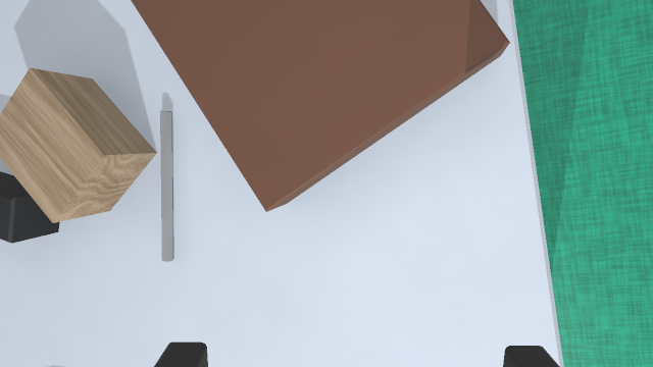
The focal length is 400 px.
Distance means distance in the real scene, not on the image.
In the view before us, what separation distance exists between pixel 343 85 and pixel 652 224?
2.544 ft

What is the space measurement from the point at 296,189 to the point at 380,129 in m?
0.04

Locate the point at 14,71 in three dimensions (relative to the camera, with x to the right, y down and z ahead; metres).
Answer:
(-0.189, -0.068, 0.242)

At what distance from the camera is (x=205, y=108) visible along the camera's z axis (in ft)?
0.59

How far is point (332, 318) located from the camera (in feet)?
0.66

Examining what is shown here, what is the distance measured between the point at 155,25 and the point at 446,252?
0.551 feet

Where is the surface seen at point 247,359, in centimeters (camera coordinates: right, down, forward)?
(-4.3, 9.6, 21.8)

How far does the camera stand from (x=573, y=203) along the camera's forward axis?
2.362ft

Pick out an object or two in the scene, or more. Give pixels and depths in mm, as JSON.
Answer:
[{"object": "block", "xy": [69, 145], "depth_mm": 191}, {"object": "box", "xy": [316, 74], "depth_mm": 164}]

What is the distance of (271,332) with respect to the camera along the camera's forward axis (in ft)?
0.70

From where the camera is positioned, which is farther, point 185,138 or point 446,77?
point 185,138

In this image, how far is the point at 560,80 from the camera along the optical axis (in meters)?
0.71

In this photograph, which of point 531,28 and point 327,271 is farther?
point 531,28

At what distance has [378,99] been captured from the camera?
15.8 cm

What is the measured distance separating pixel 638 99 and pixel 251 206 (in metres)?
0.75

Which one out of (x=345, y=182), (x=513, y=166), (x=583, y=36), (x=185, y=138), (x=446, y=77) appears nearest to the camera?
(x=446, y=77)

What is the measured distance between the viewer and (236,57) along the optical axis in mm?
173

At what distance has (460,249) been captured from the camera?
18.1cm
